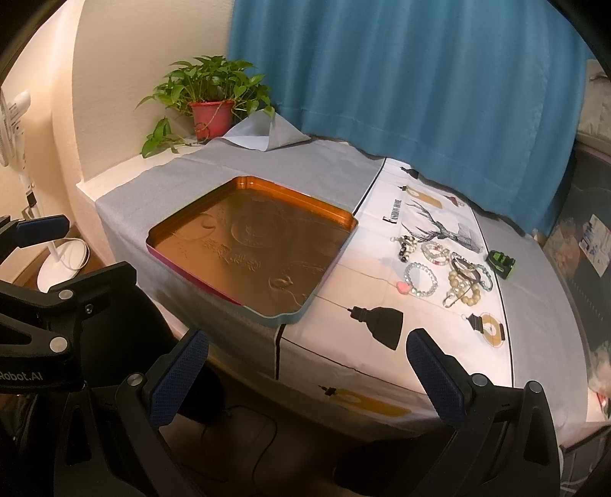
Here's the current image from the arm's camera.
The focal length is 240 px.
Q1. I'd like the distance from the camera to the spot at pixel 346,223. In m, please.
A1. 0.392 m

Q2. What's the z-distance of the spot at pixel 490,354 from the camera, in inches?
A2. 9.0 in

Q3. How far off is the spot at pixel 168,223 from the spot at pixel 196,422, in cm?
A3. 58.0 cm

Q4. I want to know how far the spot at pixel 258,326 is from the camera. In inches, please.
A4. 9.7 in

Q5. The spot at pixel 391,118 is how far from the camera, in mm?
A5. 605 mm

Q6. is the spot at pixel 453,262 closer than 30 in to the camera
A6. yes

